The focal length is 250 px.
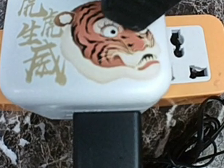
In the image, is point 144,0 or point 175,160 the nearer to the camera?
point 144,0

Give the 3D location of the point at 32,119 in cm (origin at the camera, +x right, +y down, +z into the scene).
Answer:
(-5.4, 2.5, 16.4)

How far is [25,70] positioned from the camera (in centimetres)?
7.2

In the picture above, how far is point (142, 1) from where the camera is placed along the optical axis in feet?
0.217

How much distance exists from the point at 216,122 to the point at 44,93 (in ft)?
0.380

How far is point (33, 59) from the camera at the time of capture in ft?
0.239

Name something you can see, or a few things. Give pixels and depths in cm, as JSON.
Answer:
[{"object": "orange socket strip", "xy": [201, 64], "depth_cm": 13.3}]

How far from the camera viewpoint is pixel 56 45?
74 millimetres

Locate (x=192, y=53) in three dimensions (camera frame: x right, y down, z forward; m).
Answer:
(0.045, -0.016, 0.134)

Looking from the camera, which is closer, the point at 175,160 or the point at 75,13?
the point at 75,13

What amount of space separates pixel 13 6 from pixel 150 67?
0.164ft

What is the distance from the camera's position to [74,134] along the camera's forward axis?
85 millimetres

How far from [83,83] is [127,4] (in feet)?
0.084

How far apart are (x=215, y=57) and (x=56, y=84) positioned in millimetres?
98

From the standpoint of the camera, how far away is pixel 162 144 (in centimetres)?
15.3

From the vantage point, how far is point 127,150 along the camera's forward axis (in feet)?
0.280

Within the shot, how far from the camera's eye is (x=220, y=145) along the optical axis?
15.0 cm

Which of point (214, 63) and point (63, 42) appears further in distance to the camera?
point (214, 63)
